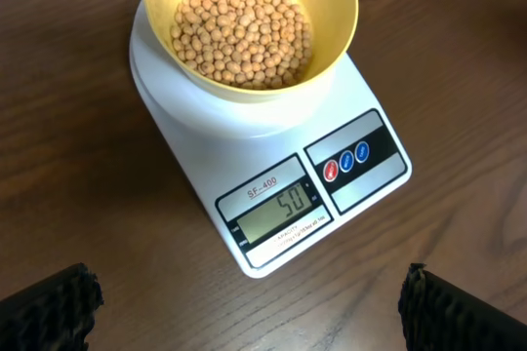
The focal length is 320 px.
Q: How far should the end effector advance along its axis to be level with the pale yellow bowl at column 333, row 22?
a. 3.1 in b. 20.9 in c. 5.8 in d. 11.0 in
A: c
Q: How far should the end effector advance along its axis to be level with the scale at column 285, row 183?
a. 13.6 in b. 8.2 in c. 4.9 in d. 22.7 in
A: c
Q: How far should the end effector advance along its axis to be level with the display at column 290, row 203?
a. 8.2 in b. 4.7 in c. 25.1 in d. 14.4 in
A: b
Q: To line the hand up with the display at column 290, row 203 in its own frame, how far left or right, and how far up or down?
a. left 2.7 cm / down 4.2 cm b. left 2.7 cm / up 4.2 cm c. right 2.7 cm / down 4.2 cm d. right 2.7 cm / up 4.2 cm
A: c
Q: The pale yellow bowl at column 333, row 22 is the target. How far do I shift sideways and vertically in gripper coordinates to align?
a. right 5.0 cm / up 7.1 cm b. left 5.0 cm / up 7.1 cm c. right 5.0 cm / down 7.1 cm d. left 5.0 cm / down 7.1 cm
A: a
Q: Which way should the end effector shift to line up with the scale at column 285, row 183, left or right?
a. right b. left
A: a
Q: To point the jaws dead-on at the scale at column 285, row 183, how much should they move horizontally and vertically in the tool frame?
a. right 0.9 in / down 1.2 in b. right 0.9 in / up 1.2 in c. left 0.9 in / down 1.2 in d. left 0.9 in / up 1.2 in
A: a
